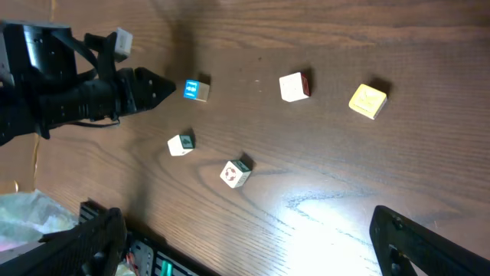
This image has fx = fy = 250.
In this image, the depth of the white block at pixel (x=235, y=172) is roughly 14.6 inches.
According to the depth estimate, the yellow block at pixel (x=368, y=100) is 11.0 inches from the camera.
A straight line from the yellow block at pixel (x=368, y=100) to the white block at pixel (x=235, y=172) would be 8.0 inches long.
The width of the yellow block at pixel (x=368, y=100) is 1.3 inches.
